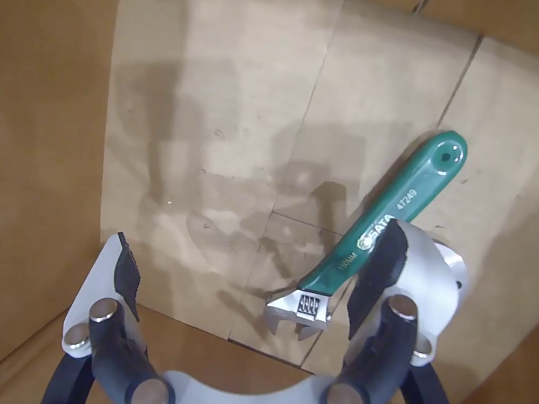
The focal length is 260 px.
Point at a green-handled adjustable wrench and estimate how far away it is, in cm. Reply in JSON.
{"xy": [437, 162], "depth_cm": 11.5}
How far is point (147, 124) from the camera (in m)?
0.149
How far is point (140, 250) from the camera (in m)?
0.184
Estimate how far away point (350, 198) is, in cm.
14.0
